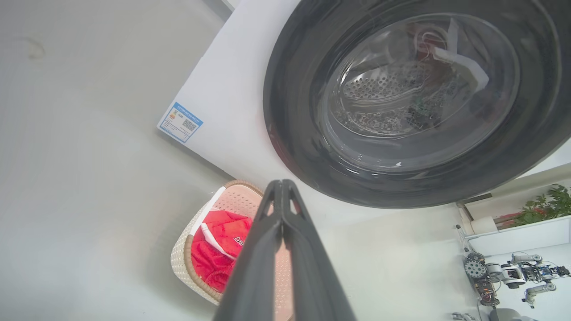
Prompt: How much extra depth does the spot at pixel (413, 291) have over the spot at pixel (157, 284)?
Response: 67.6cm

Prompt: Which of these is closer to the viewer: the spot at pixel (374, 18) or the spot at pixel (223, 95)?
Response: the spot at pixel (374, 18)

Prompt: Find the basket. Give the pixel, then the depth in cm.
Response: (198, 223), 38.3cm

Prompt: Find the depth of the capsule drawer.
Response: no capsule drawer in view

